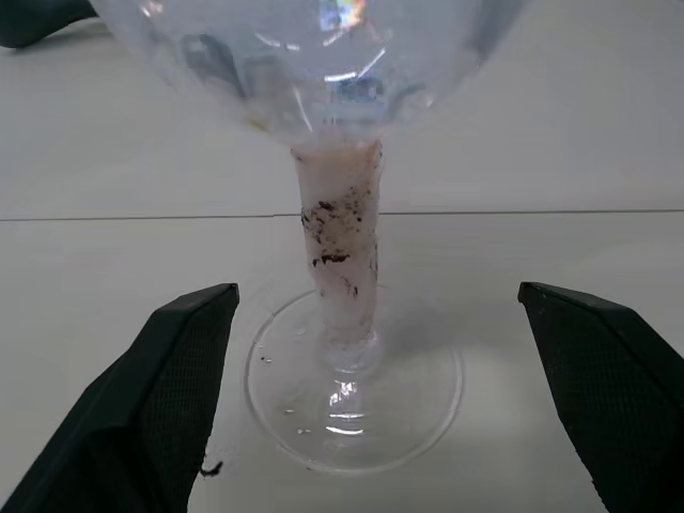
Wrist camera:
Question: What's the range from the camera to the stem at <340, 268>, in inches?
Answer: About 4.0 inches.

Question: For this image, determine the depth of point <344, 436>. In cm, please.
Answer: Estimated at 13.2 centimeters.

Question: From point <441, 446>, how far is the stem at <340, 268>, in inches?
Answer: roughly 2.7 inches

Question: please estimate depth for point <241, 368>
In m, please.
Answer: Roughly 0.150 meters.

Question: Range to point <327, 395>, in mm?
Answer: I'd estimate 141 millimeters.

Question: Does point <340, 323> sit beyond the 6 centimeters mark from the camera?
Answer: yes

